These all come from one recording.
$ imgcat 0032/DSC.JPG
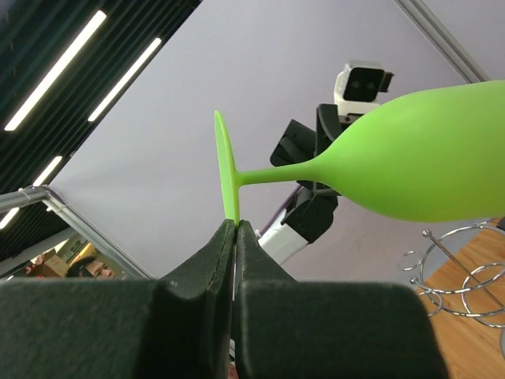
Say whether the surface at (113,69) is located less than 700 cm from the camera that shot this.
Yes.
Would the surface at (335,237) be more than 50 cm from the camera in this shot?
Yes.
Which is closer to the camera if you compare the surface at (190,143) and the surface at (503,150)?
Pretty sure it's the surface at (503,150).
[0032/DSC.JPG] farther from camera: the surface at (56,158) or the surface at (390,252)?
It would be the surface at (56,158).
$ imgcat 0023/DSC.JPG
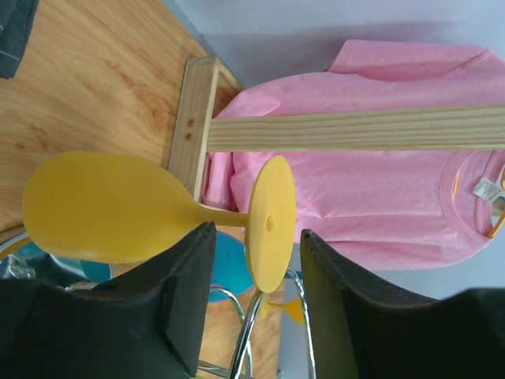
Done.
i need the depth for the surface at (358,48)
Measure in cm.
About 48.3 cm.
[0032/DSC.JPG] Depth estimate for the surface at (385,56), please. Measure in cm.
That's 79.8 cm.
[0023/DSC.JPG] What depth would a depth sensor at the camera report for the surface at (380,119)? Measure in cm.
Looks like 36.3 cm.
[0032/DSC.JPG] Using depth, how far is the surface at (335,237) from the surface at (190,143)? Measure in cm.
About 48.7 cm.
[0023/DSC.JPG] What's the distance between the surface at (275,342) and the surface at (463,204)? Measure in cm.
Around 66.0 cm.
